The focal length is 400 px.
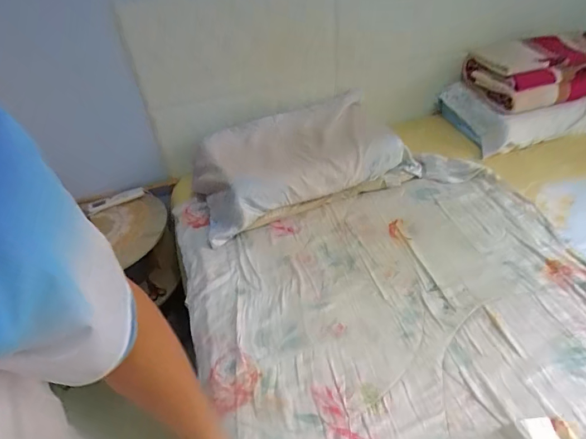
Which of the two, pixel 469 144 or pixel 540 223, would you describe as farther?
pixel 469 144

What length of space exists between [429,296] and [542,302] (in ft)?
0.81

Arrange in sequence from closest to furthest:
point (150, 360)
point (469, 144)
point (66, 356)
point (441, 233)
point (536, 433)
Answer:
point (66, 356) → point (150, 360) → point (536, 433) → point (441, 233) → point (469, 144)

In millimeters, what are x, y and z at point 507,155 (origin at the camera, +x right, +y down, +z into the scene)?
(806, -240, 1488)

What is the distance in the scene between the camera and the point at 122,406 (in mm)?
1147

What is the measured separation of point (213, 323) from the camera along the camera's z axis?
94.7cm

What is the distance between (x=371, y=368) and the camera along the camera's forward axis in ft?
2.65

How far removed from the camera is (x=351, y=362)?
0.82 metres

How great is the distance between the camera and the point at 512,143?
4.772ft

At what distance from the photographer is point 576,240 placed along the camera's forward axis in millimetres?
1058

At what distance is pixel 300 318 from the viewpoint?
36.06 inches

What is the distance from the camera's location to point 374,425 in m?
0.72

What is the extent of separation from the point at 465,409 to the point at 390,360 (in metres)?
0.16

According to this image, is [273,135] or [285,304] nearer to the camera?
[285,304]

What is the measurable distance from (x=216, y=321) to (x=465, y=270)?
0.63 meters

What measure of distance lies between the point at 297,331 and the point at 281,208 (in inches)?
16.74

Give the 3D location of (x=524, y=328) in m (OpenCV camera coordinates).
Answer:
(0.497, 0.234, 0.850)

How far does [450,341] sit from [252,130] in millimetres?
908

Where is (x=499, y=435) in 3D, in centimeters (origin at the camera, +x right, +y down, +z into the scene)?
(34.9, 36.4, 66.8)

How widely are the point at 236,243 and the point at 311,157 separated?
1.154 ft

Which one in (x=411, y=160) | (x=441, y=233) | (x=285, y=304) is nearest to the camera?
(x=285, y=304)

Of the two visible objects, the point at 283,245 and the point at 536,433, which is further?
the point at 283,245

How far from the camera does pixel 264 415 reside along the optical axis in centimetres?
72.7
